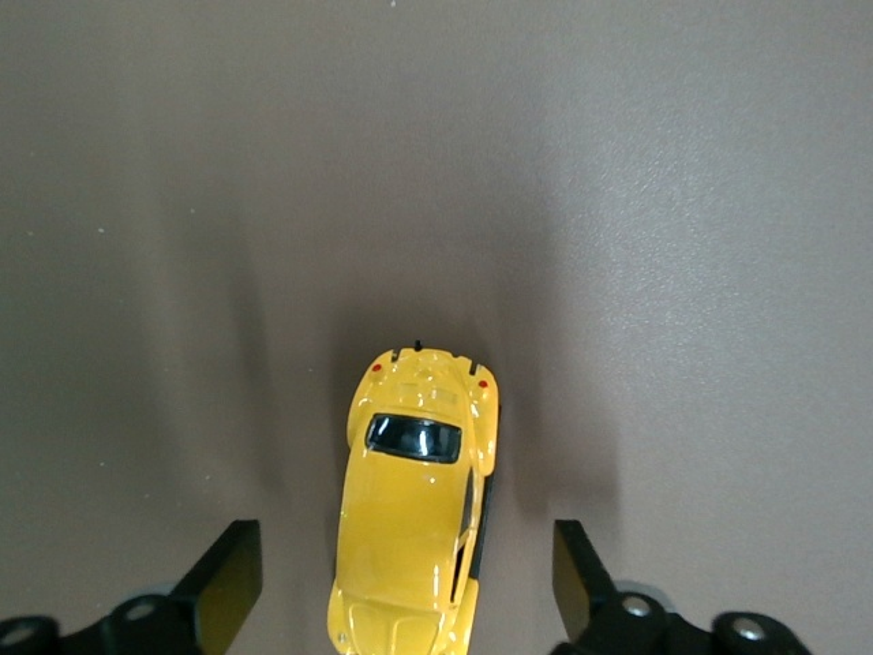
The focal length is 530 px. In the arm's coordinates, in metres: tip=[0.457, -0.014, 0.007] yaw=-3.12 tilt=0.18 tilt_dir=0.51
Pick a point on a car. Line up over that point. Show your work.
Car: at (413, 512)
Going straight down, the gripper lands at: (407, 533)
Gap right in the image ≈ 0.006 m
Gap up in the image ≈ 0.017 m
Image right, in the arm's axes = (cos(yaw), sin(yaw)) = (cos(-3.12), sin(-3.12)) = (-1.000, -0.022)
Image up, in the arm's axes = (-sin(yaw), cos(yaw)) = (0.022, -1.000)
Move = gap right × image right + gap up × image up = 0.006 × (-1.000, -0.022) + 0.017 × (0.022, -1.000) = (-0.006, -0.017) m
New position = tip + move = (0.457, -0.014) + (-0.006, -0.017) = (0.451, -0.031) m
Length of the move = √((-0.006)² + (-0.017)²) = 0.018 m
Lined up before the move (within 0.02 m)? 0.018 < 0.02, so yes
